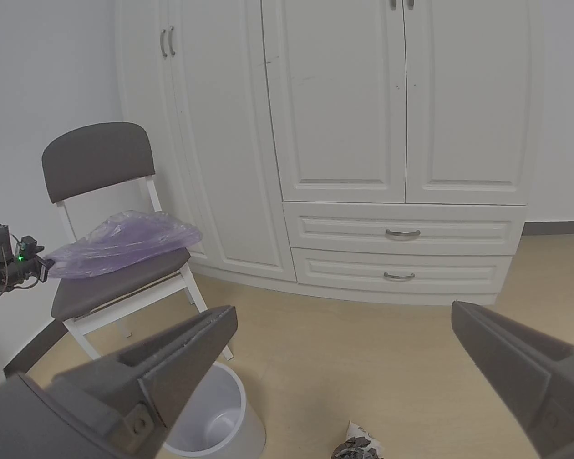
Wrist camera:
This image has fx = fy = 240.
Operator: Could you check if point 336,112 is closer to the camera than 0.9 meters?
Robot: yes
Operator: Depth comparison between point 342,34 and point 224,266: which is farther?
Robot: That would be point 224,266.
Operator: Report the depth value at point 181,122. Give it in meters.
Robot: Maybe 0.816 meters.
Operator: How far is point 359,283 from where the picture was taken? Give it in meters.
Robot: About 0.860 meters.
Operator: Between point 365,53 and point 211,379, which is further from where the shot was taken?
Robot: The more distant is point 211,379.
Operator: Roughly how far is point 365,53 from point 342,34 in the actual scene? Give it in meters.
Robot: Just about 0.083 meters.
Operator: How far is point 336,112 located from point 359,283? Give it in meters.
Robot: 0.612 meters
